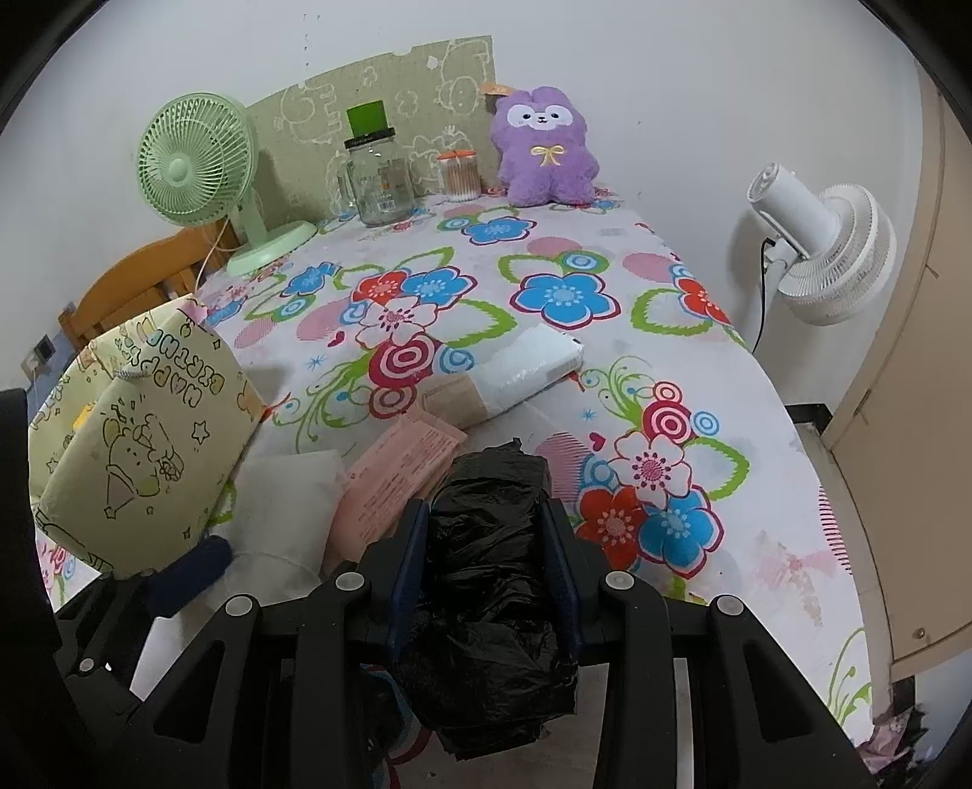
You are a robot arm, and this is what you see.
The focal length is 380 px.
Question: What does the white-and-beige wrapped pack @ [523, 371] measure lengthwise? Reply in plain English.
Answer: 0.087 m, roughly.

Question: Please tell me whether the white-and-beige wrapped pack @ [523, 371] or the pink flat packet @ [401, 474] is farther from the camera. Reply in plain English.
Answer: The white-and-beige wrapped pack is the more distant one.

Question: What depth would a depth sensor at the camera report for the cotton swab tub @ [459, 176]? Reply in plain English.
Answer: About 0.472 m.

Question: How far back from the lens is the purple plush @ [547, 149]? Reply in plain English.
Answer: I'd say 0.396 m.

